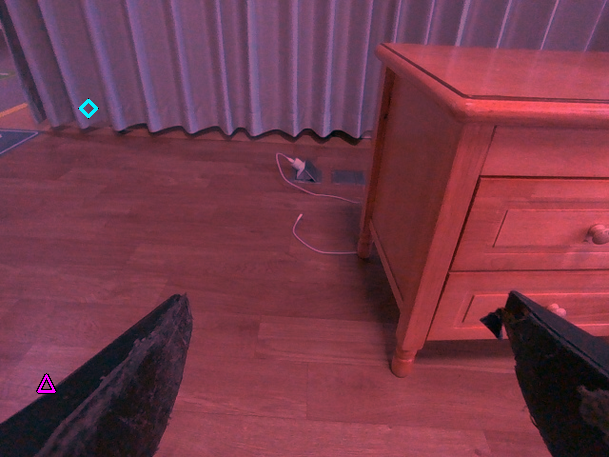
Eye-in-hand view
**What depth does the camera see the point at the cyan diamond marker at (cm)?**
164

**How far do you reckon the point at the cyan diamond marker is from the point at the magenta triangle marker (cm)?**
136

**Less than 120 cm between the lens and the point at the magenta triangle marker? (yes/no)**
Yes.

